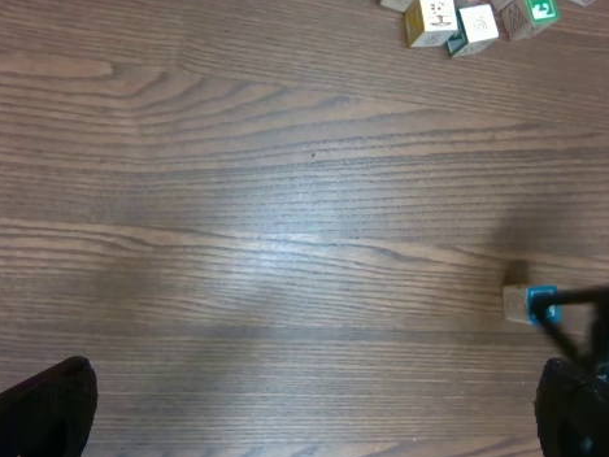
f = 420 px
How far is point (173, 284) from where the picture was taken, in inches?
The z-distance from the camera to point (173, 284) is 12 inches.
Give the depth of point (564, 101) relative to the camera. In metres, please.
Measured from the camera, point (564, 101) is 0.40 metres away.
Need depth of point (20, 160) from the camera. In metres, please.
The range from the camera to point (20, 160) is 0.30 metres.
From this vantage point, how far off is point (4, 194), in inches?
Along the camera's viewing axis, point (4, 194) is 12 inches out.
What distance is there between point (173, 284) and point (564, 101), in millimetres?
Point (564, 101) lies at a distance from point (173, 284) of about 392 millimetres.
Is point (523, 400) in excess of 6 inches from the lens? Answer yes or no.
yes
